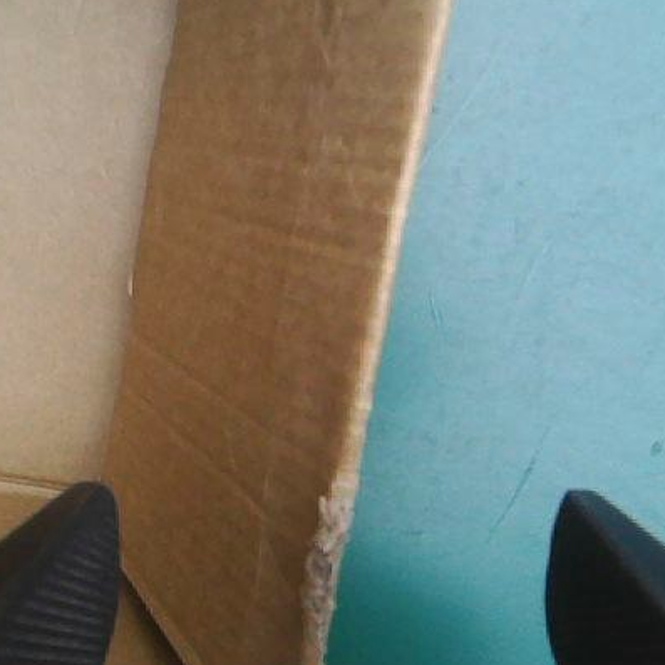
Query: Relative to the gripper, how far over to the left or right is the box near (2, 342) in cm? Tell me briefly.
Result: That's 8.6 cm to the left.
Query: Compute the distance along the gripper's forward axis from the finger tips to the box. (Unit: cm) Tell me briefly.
Result: Around 9.9 cm forward.
